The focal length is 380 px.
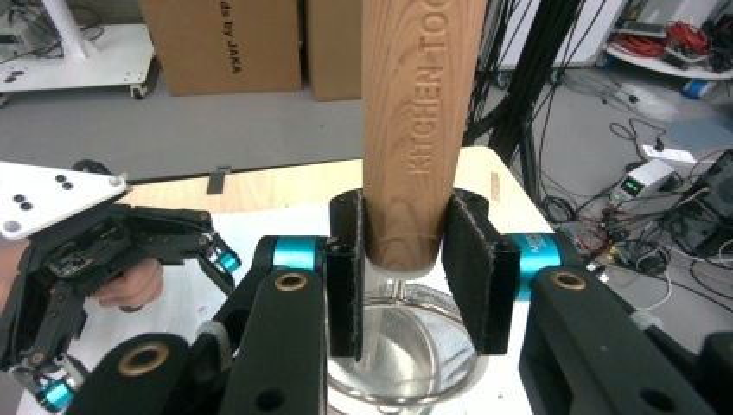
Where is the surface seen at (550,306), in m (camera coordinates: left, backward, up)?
(-0.030, -0.062, -0.017)

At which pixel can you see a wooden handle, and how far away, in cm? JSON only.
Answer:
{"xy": [415, 130], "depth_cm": 8.5}

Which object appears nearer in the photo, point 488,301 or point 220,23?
point 488,301

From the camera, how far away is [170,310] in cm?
38.4

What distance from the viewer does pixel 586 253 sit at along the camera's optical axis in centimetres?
132.6

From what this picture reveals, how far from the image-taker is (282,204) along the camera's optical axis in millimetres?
513

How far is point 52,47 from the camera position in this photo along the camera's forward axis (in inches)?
72.62

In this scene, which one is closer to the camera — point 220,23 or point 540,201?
point 540,201

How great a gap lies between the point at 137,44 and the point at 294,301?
2392 millimetres

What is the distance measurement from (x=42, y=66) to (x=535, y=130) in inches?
93.10

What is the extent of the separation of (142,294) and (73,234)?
0.08m

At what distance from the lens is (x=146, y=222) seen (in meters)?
0.28

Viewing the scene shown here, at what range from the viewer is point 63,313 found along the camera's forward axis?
0.23 meters

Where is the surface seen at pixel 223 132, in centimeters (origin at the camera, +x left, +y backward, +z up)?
(64.4, -169.7, 33.7)

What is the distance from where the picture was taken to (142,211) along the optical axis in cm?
27.8

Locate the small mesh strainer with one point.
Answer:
(401, 344)

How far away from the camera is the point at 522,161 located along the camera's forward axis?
135.9 cm

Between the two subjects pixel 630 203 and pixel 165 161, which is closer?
pixel 630 203

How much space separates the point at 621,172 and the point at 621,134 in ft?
1.04
